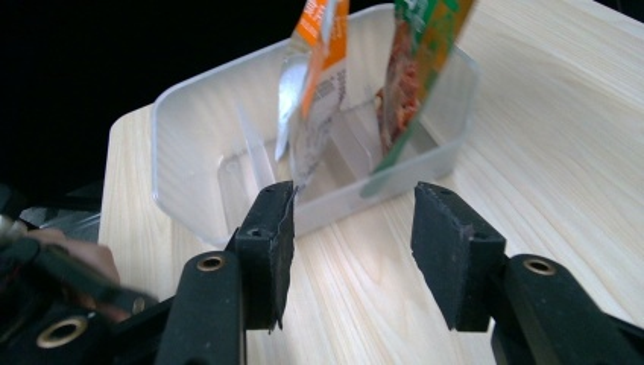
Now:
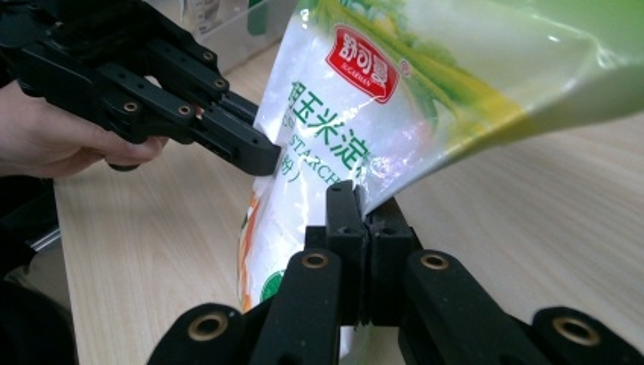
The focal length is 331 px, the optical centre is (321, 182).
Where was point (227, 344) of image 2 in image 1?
on the gripper
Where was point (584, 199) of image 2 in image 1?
out of view
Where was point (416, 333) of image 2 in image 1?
on the gripper
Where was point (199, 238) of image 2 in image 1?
out of view
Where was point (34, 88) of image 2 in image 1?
moved
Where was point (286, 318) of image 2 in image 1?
on the gripper
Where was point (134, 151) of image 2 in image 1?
out of view
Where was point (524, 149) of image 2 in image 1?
out of view
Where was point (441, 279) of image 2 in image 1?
on the gripper
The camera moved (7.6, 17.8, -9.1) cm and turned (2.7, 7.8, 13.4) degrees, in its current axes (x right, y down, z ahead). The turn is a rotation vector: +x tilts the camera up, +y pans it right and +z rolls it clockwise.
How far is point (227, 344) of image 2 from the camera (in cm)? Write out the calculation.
Same point in image 1: it moves with the camera, so can't triangulate
Depth ≈ 5.1 cm
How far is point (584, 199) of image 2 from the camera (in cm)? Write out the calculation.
Same point in image 1: out of view, so can't triangulate
Depth ≈ 19.8 cm
